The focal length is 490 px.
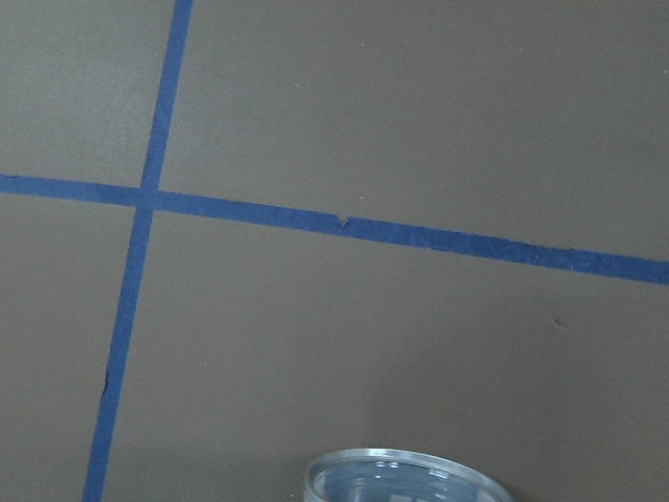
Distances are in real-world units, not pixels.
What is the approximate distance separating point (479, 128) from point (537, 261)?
68 mm

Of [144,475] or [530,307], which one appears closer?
[530,307]

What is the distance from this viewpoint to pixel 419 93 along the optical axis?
0.768 feet

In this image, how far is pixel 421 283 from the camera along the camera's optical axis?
0.226 metres

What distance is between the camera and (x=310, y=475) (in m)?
0.220

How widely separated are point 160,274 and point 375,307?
11.0cm

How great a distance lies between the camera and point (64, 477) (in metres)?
0.245

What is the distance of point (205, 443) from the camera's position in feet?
0.771

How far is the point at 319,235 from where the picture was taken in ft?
0.773

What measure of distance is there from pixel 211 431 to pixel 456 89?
202 mm

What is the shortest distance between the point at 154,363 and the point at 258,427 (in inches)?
2.43

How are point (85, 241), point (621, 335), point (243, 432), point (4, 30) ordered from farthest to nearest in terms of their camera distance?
1. point (4, 30)
2. point (85, 241)
3. point (243, 432)
4. point (621, 335)

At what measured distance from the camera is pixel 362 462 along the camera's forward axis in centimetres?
22.0

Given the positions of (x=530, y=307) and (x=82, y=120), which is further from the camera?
(x=82, y=120)

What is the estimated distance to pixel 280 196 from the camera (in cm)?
24.0

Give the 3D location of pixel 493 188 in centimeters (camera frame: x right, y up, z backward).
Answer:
(7.4, 3.0, -22.4)

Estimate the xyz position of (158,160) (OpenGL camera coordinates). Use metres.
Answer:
(-0.092, 0.048, -0.252)

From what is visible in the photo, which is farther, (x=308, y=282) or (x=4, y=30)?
(x=4, y=30)

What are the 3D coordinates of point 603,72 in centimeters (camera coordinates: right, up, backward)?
(12.3, 8.3, -22.1)

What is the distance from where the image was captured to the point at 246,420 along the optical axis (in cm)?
23.3

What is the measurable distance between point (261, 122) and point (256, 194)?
0.036 metres

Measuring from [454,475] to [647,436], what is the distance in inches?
3.28

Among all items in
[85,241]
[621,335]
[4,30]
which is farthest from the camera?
[4,30]
